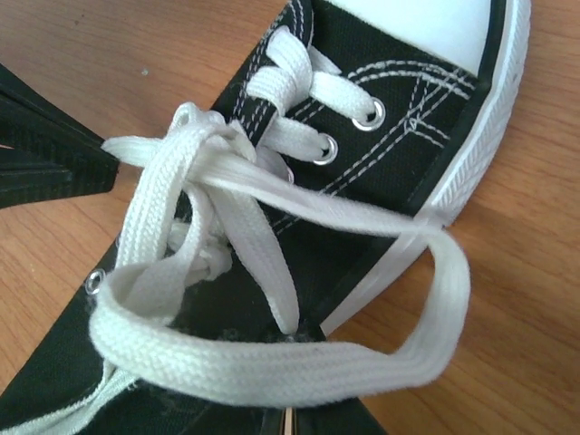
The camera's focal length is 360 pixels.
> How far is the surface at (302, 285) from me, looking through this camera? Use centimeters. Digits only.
10
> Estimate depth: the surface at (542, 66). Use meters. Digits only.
0.12
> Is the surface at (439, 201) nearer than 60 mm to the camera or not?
No
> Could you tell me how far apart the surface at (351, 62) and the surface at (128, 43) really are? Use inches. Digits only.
7
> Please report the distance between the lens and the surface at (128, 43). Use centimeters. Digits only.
21
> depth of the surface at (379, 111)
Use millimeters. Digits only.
100
